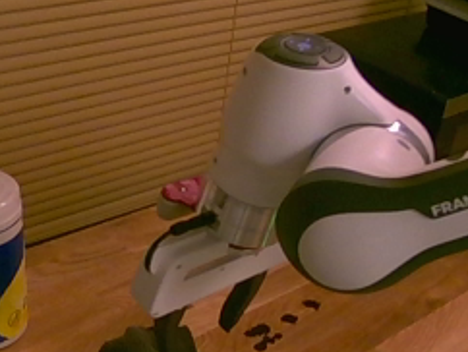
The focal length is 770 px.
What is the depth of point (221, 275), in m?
0.723
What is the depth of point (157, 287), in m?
0.672
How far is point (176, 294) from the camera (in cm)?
69.4
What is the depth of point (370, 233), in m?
0.528
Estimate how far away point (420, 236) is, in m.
0.525
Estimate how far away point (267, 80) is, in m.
0.590
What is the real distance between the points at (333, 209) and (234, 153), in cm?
12.9
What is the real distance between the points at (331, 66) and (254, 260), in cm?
22.6
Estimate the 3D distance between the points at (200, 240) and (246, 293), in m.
0.146
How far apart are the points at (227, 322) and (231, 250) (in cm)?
16.2
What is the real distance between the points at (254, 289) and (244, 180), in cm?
19.5
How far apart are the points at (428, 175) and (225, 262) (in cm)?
24.4
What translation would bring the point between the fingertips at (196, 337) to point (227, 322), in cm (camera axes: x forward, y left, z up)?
1.8, -3.4, 1.4
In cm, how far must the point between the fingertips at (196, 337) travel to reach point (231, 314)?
4.5
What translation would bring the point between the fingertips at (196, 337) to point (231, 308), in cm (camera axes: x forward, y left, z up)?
0.7, -3.7, 3.0
